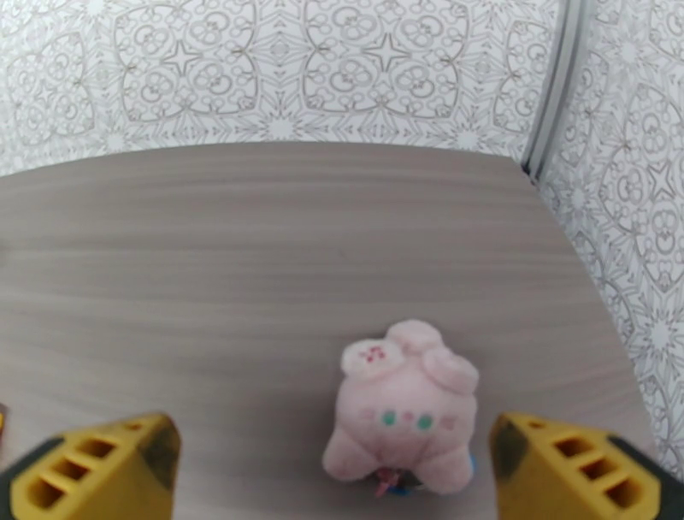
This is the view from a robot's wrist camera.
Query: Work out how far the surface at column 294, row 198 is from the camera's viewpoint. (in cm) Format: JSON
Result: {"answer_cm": 32.1}
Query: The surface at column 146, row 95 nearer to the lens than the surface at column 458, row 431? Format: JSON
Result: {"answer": false}
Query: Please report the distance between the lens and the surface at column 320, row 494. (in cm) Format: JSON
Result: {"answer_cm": 15.0}
